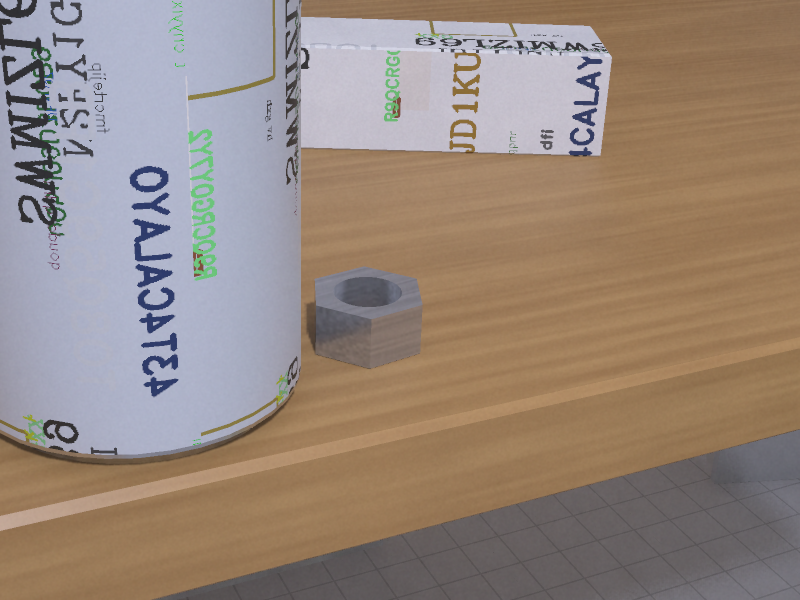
What is the distance between the camera and the nut located at x=367, y=326? 28.2 cm
Kindly provide the distance between pixel x=307, y=38 and the nut located at x=367, y=326. 17.0 cm
How far back from the lens is pixel x=307, y=38? 41.9 cm
Check which of pixel x=58, y=65 and pixel x=504, y=374 is farther from the camera. pixel x=504, y=374
